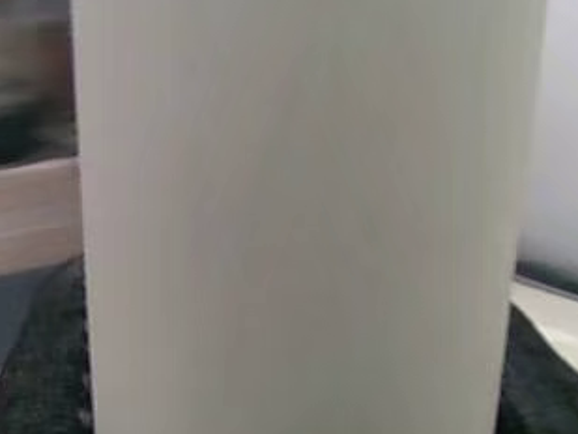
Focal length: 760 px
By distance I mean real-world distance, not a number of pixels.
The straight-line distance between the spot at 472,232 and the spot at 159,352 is 2.5 cm.
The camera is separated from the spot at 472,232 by 5.8 cm.
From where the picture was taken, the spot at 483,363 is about 5.9 cm away.
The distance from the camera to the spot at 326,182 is 5.4 cm.
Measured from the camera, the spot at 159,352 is 5.4 cm away.
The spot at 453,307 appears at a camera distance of 5.7 cm.
